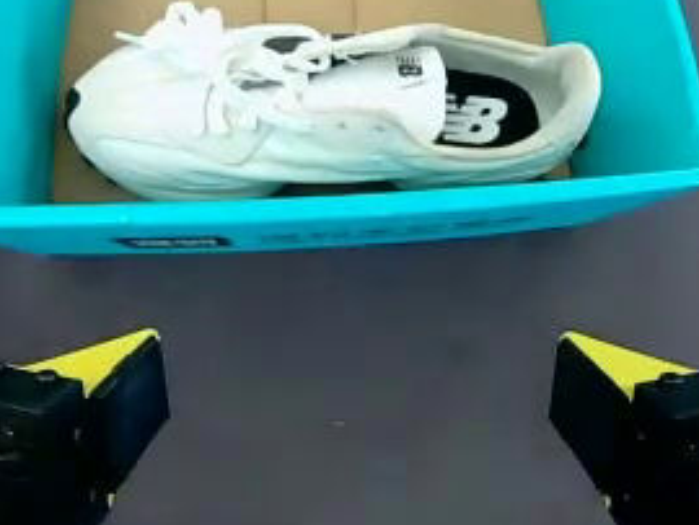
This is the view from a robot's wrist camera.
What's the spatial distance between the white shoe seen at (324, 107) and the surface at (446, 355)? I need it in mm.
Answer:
184 millimeters
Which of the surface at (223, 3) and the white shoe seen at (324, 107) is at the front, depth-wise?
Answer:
the white shoe seen at (324, 107)
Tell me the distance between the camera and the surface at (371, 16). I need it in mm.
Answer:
347 millimeters
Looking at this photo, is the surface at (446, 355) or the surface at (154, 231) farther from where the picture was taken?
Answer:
the surface at (446, 355)
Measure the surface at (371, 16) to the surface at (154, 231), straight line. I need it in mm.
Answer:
226 millimeters
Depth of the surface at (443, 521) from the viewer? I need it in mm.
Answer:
338 millimeters
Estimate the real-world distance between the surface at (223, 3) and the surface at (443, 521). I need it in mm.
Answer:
382 millimeters
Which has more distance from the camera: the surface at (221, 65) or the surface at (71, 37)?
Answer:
the surface at (71, 37)
